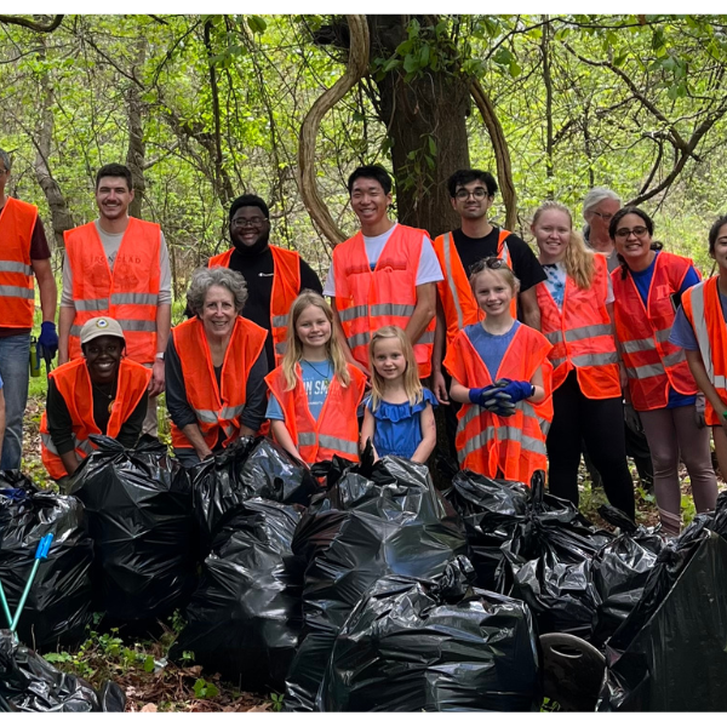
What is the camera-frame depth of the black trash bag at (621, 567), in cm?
287.5
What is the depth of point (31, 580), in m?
3.377
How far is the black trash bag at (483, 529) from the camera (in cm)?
346.9
